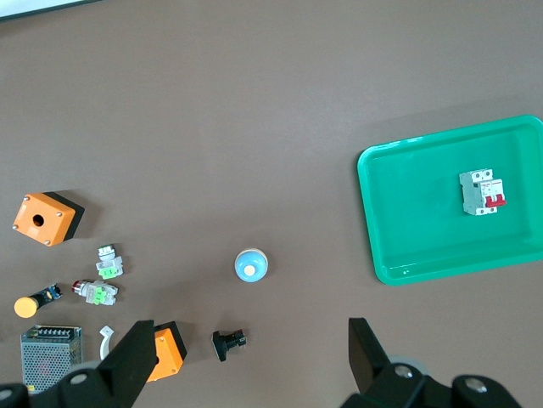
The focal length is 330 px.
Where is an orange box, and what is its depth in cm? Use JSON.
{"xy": [47, 217], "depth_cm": 58.9}
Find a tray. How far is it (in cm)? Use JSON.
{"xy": [425, 238], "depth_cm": 63.1}
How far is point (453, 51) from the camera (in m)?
0.59
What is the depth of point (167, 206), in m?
0.64
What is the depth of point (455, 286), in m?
0.64
